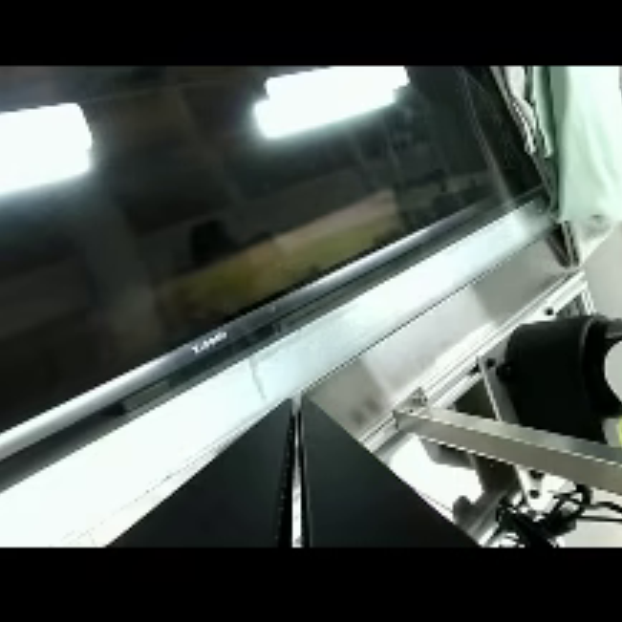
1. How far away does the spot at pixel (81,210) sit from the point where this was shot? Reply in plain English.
It's roughly 38.0 cm from the lens.
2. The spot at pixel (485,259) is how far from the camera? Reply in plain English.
Roughly 66.2 cm.
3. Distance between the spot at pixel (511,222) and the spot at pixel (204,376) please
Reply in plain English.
approx 41.2 cm
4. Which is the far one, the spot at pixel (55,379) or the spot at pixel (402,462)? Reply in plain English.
The spot at pixel (402,462), I'd say.
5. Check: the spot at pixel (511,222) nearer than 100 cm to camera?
Yep
